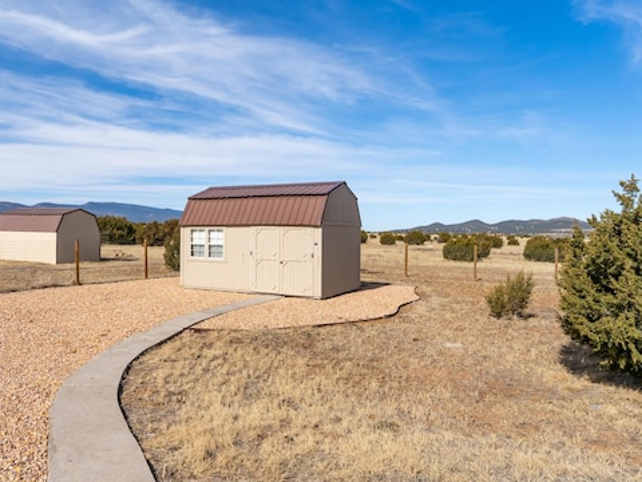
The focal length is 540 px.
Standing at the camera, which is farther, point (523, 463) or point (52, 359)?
point (52, 359)

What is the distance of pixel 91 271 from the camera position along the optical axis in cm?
2223

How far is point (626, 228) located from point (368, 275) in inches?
635

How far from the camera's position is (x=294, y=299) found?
597 inches

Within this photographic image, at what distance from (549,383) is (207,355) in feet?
17.2

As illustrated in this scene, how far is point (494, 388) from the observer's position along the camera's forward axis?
7.82 meters

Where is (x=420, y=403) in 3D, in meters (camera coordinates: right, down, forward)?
(1.26, 2.07, 6.96)

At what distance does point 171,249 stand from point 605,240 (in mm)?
18431

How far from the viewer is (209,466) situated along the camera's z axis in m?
4.68

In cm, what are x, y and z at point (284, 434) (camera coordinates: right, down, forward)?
(-39, 201, 559)

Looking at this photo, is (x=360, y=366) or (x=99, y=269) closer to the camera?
(x=360, y=366)

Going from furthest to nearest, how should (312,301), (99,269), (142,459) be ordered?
1. (99,269)
2. (312,301)
3. (142,459)

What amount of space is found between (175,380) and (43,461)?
2851mm

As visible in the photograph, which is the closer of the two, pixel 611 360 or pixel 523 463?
pixel 523 463

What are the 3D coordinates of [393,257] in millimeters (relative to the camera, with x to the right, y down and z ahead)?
(4696, 1093, 35370)

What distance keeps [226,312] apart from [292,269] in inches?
129

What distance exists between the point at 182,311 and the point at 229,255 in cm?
391

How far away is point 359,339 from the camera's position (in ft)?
34.6

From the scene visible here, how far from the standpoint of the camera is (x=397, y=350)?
9.87 m

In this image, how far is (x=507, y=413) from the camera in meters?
6.77

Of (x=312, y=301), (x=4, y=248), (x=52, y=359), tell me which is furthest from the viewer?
(x=4, y=248)

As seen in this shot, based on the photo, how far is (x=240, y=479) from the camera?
4.51 metres

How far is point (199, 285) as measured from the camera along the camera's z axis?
16.8 meters
